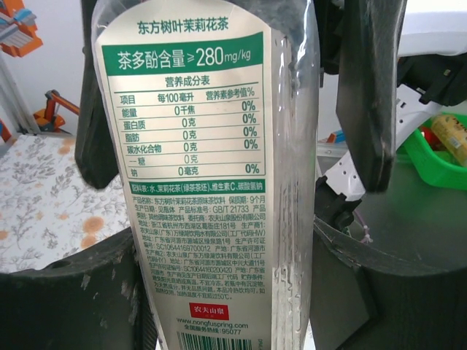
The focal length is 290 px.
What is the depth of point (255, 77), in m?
0.065
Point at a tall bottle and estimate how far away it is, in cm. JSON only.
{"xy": [208, 82], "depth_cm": 6.6}
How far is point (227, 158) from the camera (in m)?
0.071
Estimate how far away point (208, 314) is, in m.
0.088
